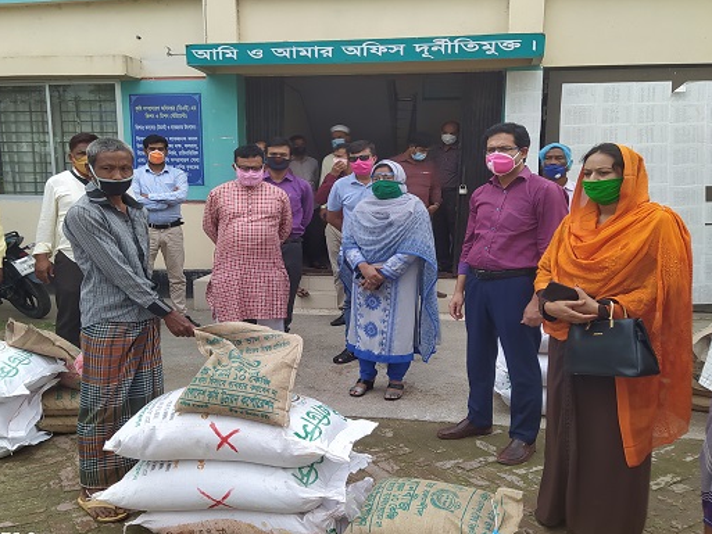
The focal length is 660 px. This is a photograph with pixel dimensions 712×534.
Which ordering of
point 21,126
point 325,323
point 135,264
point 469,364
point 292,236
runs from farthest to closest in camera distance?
point 21,126 → point 325,323 → point 292,236 → point 469,364 → point 135,264

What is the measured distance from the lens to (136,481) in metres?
2.70

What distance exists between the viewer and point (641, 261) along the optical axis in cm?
251

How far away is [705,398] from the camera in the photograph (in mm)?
4192

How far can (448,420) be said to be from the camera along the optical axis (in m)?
4.17

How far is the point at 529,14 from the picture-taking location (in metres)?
6.60

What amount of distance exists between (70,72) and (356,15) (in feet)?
10.6

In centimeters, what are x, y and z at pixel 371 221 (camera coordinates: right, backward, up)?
(10, -436, 30)

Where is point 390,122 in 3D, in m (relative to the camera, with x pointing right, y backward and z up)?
(0.58, -11.18, 2.43)

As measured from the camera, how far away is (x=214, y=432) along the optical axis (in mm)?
2609

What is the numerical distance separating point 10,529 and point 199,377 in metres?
1.15

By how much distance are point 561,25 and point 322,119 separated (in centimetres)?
506

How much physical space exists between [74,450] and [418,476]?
1904 millimetres

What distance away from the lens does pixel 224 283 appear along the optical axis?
4.45 meters

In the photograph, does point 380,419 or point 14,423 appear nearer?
point 14,423

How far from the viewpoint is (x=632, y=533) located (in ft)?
8.81

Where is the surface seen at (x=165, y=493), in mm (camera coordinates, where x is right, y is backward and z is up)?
(-763, -2639, -908)

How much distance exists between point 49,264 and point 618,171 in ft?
11.4

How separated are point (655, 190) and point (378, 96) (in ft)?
17.3

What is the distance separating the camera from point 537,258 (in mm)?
3578

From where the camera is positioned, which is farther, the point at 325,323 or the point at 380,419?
the point at 325,323

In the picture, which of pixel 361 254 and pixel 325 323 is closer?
pixel 361 254

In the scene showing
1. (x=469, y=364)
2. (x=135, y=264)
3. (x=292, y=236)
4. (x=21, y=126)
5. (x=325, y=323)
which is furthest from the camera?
(x=21, y=126)
